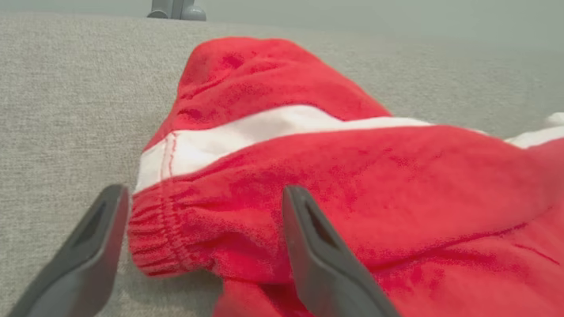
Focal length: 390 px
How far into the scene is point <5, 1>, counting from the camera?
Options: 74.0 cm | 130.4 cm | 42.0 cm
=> 42.0 cm
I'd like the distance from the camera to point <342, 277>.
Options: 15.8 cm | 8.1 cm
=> 8.1 cm
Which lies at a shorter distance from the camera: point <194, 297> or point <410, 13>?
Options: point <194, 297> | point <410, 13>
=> point <194, 297>
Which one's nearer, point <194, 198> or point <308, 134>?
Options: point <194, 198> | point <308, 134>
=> point <194, 198>
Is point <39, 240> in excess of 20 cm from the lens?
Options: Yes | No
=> No
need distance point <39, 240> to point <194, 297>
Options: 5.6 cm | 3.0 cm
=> 5.6 cm
